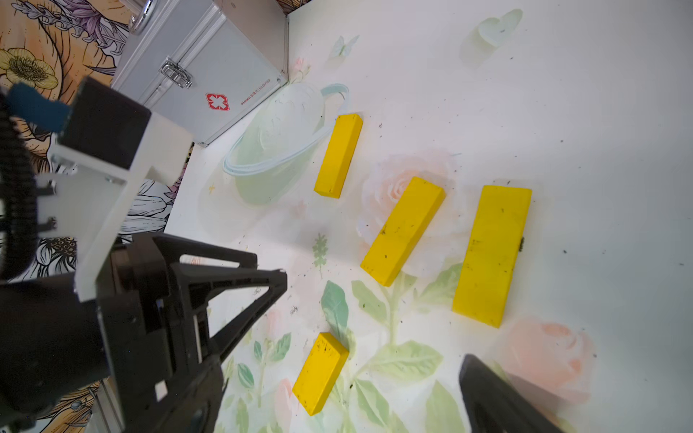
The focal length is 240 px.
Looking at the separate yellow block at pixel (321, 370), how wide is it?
3.3 cm.
